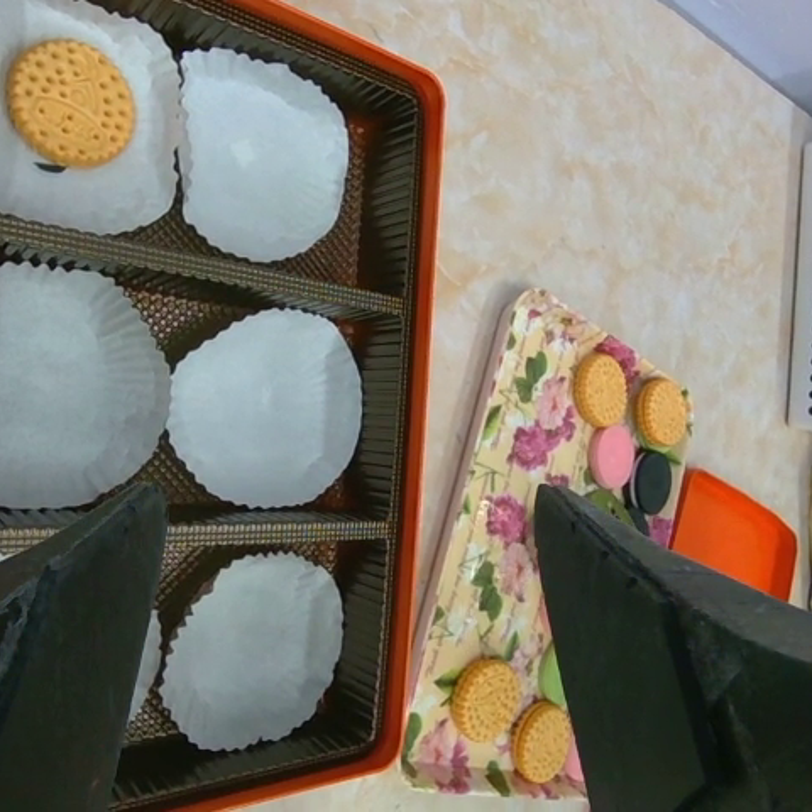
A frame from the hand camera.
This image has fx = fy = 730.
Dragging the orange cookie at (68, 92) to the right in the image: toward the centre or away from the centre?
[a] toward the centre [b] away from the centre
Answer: a
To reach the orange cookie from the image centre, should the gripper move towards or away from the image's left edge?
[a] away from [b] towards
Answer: b
